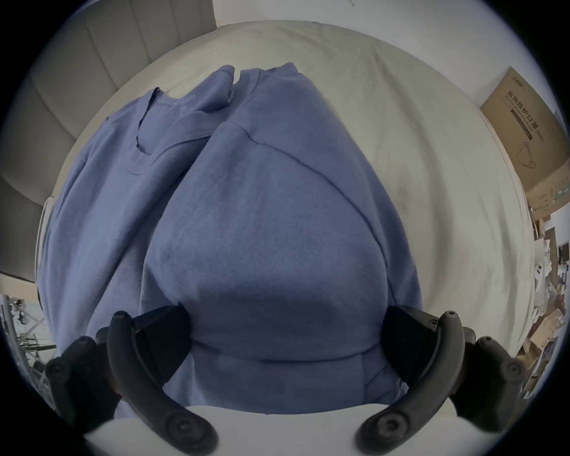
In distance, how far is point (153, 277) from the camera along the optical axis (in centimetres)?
7.6

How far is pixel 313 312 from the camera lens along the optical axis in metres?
0.067

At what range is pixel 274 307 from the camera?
0.068 metres

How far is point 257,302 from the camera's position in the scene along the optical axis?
0.068 m

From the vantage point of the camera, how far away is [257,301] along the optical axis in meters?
0.068

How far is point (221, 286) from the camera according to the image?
0.225 ft

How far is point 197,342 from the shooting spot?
0.070 metres
